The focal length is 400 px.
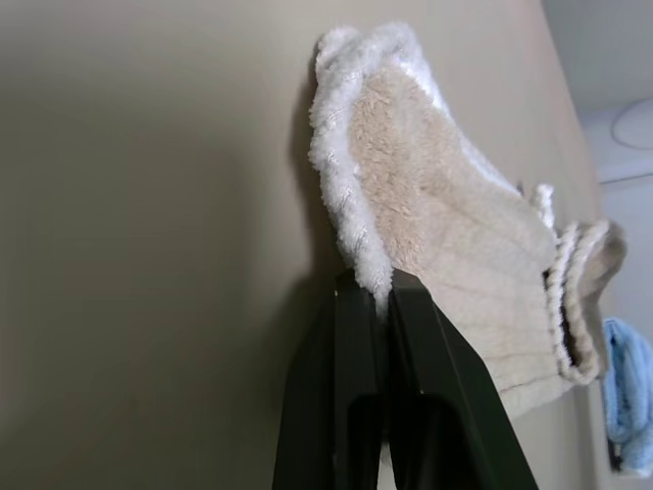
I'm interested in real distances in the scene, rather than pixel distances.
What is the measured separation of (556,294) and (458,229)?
154 millimetres

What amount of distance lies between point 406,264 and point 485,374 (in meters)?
0.043

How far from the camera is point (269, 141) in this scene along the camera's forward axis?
9.7 cm

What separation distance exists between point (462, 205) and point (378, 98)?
0.055m

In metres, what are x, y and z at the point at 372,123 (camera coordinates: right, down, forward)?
(0.012, -0.031, 0.100)

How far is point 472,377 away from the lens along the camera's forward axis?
6.6 cm

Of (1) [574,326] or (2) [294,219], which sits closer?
(2) [294,219]

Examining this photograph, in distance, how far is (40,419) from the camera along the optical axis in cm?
5.9

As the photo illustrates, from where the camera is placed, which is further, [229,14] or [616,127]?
[616,127]

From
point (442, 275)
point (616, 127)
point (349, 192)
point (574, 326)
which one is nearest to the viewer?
point (349, 192)

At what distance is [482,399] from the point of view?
0.063 m

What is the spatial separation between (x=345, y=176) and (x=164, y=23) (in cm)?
4.8

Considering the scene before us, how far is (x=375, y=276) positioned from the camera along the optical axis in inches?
3.14

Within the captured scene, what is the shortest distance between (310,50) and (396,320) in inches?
3.22

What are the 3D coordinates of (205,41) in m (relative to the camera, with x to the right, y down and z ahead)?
(-0.026, -0.045, 0.087)

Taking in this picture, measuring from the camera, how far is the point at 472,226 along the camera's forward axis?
5.64 inches

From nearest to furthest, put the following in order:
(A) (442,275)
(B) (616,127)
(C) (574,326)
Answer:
(A) (442,275) → (C) (574,326) → (B) (616,127)

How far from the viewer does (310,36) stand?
11.4cm

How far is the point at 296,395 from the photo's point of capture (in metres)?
0.063

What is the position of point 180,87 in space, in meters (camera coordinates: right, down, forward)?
(-0.030, -0.033, 0.082)

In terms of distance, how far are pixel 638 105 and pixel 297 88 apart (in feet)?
3.652

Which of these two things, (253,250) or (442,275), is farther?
(442,275)

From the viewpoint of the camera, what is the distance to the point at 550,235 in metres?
0.231
